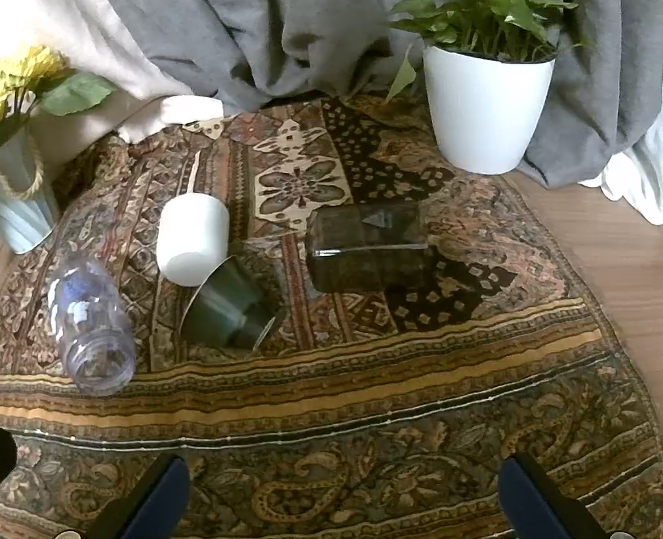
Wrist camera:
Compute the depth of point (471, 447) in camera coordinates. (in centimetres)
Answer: 24.0 cm
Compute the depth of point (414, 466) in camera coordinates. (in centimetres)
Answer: 23.5 cm
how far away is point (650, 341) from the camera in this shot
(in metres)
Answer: 0.273 m
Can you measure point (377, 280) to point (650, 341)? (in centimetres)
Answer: 25.7 cm
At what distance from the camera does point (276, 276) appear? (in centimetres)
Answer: 36.3 cm
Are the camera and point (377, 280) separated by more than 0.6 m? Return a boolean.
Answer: False
